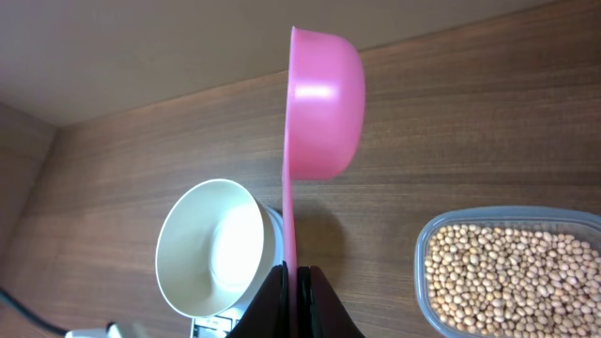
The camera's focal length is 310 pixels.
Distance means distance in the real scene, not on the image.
Going straight from pixel 551,242 to pixel 228,136 covers 484 mm.
From the viewpoint of this photo, pixel 75,117 is 847 mm away.
Of pixel 228,136 and pixel 110,87, the one farther from the camera is pixel 110,87.
The range from the camera to pixel 182,161 is 604 mm.
From the viewpoint of this photo, pixel 551,65 is 363 mm away.
